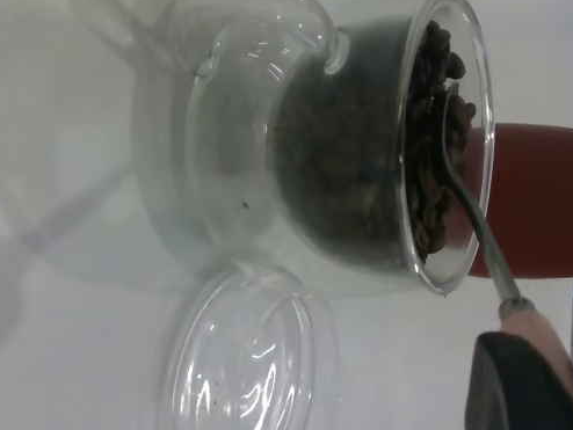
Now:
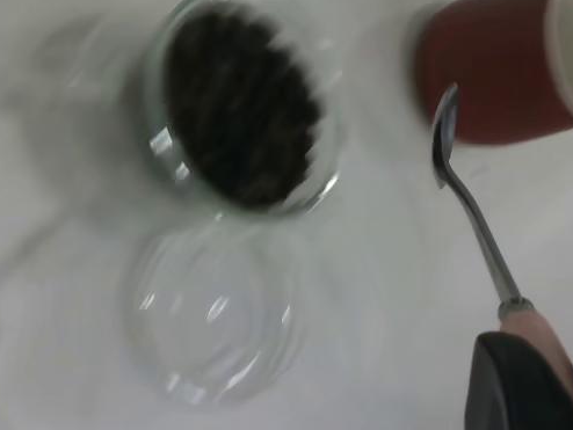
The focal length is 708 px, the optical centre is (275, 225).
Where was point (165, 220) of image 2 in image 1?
[222, 260]
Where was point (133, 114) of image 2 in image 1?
[223, 125]
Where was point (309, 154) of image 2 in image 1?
[443, 225]
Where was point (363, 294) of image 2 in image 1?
[350, 405]
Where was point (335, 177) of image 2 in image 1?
hidden
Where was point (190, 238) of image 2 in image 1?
[239, 290]
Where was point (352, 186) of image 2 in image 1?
[362, 281]
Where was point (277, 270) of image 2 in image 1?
[296, 355]
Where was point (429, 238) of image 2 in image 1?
[402, 358]
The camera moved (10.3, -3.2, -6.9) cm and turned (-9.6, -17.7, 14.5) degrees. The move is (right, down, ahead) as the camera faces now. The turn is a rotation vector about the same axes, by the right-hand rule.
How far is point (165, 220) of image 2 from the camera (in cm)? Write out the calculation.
Same point in image 1: (222, 260)
Lens distortion: small
Corrected for the turn = (222, 260) rotated by (9.6, 17.7, -14.5) degrees = (438, 125)
Disparity in x = 438 - 165 = 273 px
Pixels from centre = 438 - 275 = 163 px
Depth = (focal length × move right - pixels from centre × move ahead) / disparity = (708 × 10.3 - 163 × (-6.9)) / 273 = (7292.4 - (-1124.7)) / 273 = 8417.1 / 273 = 30.8 cm
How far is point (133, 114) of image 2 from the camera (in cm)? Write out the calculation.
Same point in image 1: (223, 125)
Lens distortion: small
Corrected for the turn = (223, 125) rotated by (9.6, 17.7, -14.5) degrees = (404, -14)
Disparity in x = 404 - 133 = 271 px
Pixels from centre = 404 - 275 = 129 px
Depth = (focal length × move right - pixels from centre × move ahead) / disparity = (708 × 10.3 - 129 × (-6.9)) / 271 = (7292.4 - (-890.1)) / 271 = 8182.5 / 271 = 30.2 cm
